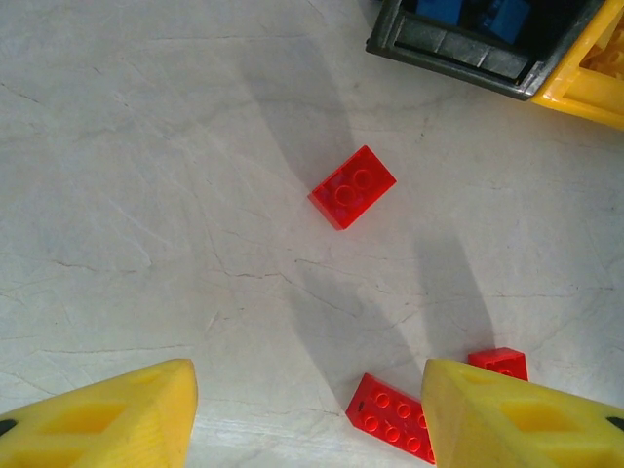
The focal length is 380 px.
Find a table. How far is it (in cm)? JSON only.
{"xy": [147, 195], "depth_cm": 24.3}
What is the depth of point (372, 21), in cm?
27.4
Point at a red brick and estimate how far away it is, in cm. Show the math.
Pixel: (352, 185)
Edges: (323, 215), (381, 163)
Span in pixels = √((381 − 323)² + (215 − 163)²) = 78 px
Actual span ≈ 5.0 cm
Distance = focal length × actual span ÷ span in pixels = 380 × 5.0 ÷ 78 = 24.4 cm
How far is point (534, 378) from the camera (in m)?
0.285
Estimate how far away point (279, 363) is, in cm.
25.3
